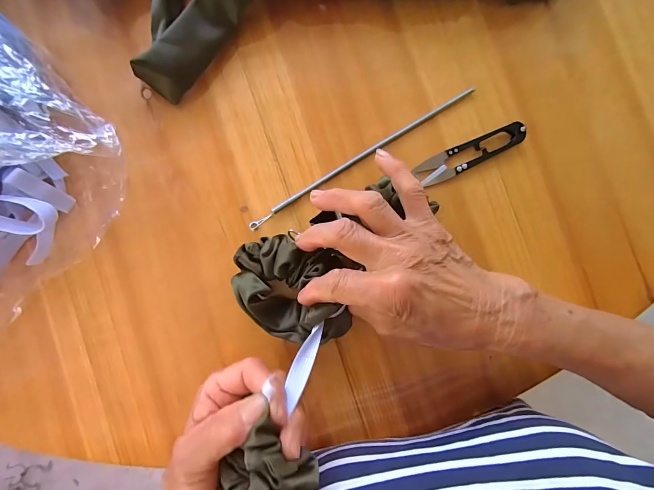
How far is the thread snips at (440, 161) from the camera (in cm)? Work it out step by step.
Edge pixels: (419, 179), (525, 126)
Physical span ≈ 10.0 cm
Apparent span = √((525 - 419)² + (179 - 126)²) = 119 px
Focal length ≈ 320 px
Distance from the camera = focal length × physical span / apparent span = 320 × 10.0 / 119 = 26.9 cm
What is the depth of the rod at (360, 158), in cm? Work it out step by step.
Edge pixels: (249, 227), (472, 88)
Physical span ≈ 21.9 cm
Apparent span = √((472 - 249)² + (227 - 88)²) = 263 px
Distance from the camera = focal length × physical span / apparent span = 320 × 21.9 / 263 = 26.6 cm
